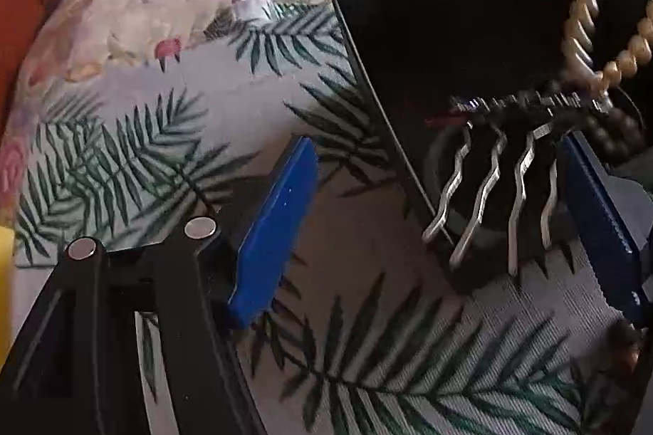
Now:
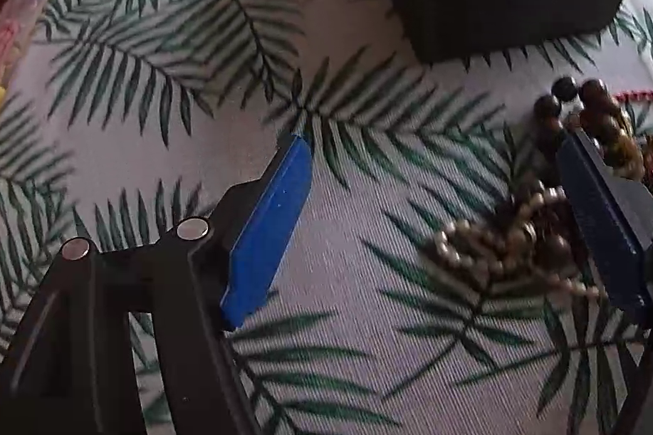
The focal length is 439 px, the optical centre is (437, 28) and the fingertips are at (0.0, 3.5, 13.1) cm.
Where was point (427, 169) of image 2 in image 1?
[482, 434]
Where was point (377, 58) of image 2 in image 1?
[399, 293]
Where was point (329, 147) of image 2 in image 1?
[364, 422]
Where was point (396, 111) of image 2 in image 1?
[435, 369]
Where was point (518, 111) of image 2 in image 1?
[585, 338]
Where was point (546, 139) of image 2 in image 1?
[623, 373]
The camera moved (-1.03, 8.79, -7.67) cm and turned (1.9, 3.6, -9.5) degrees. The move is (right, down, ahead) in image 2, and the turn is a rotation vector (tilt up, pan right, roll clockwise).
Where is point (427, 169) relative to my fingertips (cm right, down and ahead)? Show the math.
In image 1: (482, 434)
Lens distortion: too large to triangulate
Depth ≈ 17.5 cm
Right of the camera ≈ -0.4 cm
Down from the camera ≈ 5.8 cm
From the fingertips = (right, down, depth) − fingertips = (-0.4, 5.8, 17.5) − (0.0, 3.5, 13.1) = (-0.4, 2.3, 4.4) cm
Would the fingertips close on that exact spot? no
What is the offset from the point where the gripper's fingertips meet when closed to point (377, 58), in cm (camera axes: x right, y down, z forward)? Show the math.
In image 1: (399, 293)
Lens distortion: too large to triangulate
Depth ≈ 22.0 cm
Right of the camera = (x − centre x) × depth / focal length = (377 − 437) × 22.0 / 439 = -3.0 cm
Down from the camera = (y − centre y) × depth / focal length = (58 − 28) × 22.0 / 439 = 1.5 cm
From the fingertips = (right, down, depth) − fingertips = (-3.0, 1.5, 22.0) − (0.0, 3.5, 13.1) = (-3.0, -2.0, 8.9) cm
Would the fingertips close on that exact spot? no
